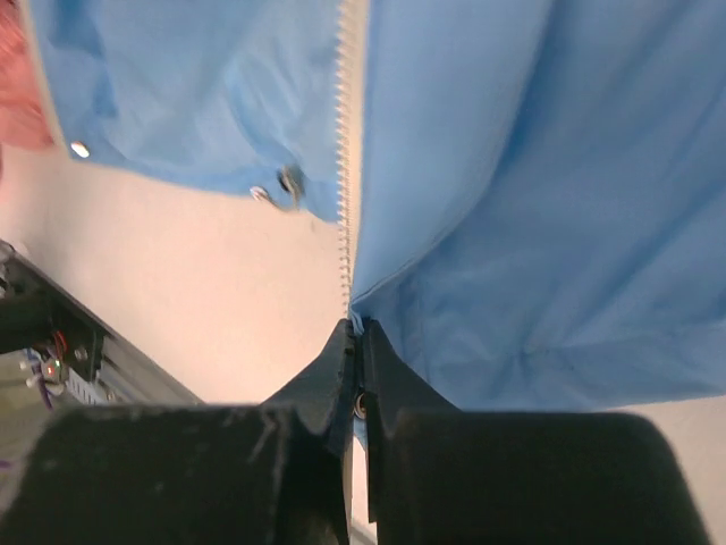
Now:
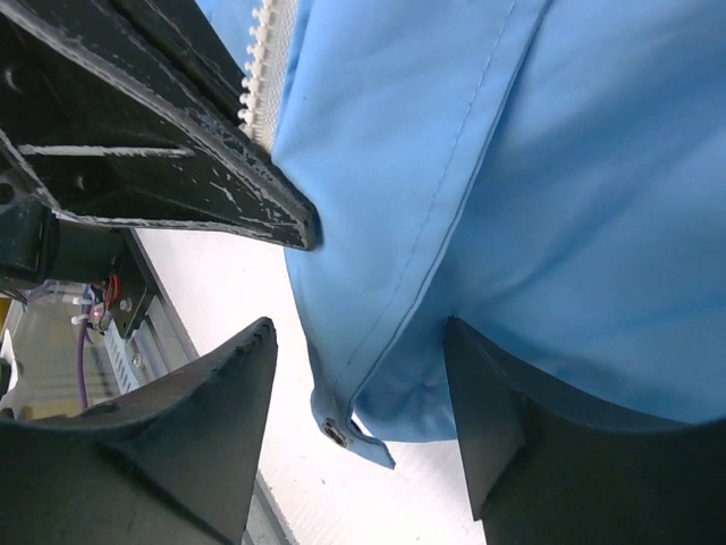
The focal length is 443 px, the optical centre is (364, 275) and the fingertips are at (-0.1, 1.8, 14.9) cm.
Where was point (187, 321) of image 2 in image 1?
[147, 349]
